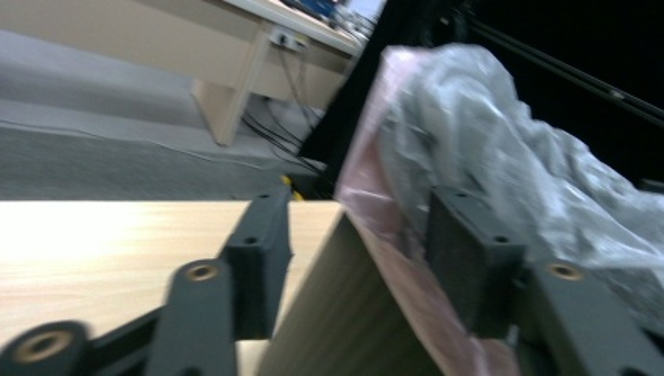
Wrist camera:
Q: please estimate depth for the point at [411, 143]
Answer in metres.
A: 0.13
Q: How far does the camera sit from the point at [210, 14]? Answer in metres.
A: 1.35
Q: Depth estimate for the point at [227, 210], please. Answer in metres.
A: 0.44
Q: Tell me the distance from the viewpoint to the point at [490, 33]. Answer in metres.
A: 1.25
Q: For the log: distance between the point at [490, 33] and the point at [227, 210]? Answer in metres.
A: 1.24
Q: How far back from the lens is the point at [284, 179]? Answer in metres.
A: 1.82
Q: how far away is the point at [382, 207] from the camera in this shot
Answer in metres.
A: 0.14
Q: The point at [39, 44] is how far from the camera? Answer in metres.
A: 1.71
